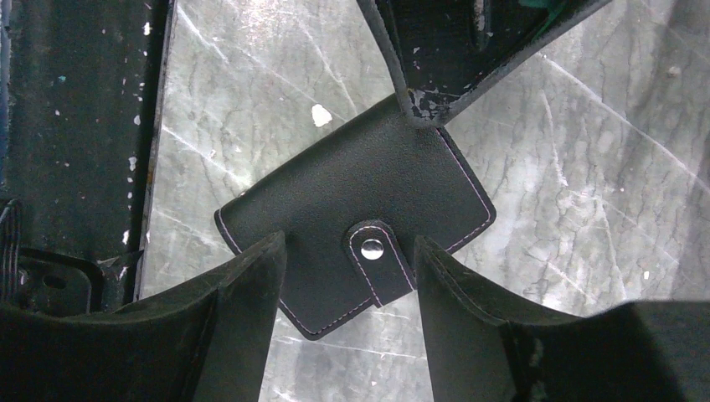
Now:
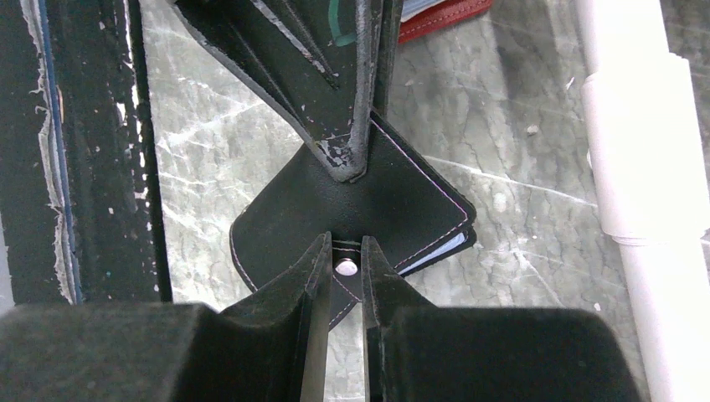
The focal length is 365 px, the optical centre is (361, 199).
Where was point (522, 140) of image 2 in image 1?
[658, 79]
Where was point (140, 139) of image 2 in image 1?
out of view
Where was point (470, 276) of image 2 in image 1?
[541, 213]
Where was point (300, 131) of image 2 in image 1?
moved
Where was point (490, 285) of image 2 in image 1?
[557, 227]
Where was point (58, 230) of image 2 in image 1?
out of view
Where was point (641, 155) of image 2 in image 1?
out of view
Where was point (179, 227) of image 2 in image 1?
[195, 45]
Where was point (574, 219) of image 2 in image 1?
[667, 183]
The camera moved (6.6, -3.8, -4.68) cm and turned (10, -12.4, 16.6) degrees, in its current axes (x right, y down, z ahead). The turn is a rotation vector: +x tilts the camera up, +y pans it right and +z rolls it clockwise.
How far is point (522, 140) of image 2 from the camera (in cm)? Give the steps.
Match in image 1: (658, 79)
Lens distortion: small
Corrected for the turn = (658, 79) rotated by (-10, 12.4, -16.6) degrees = (740, 26)
Disparity in x = 740 - 522 = 218 px
Pixels from centre = 740 - 361 = 379 px
Depth = (focal length * move right - pixels from centre * move ahead) / disparity = (365 * 6.6 - 379 * (-4.68)) / 218 = (2409 - (-1773.72)) / 218 = 4182.72 / 218 = 19.2 cm
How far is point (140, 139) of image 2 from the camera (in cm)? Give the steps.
Match in image 1: out of view, so can't triangulate
Estimated depth ≈ 23.1 cm
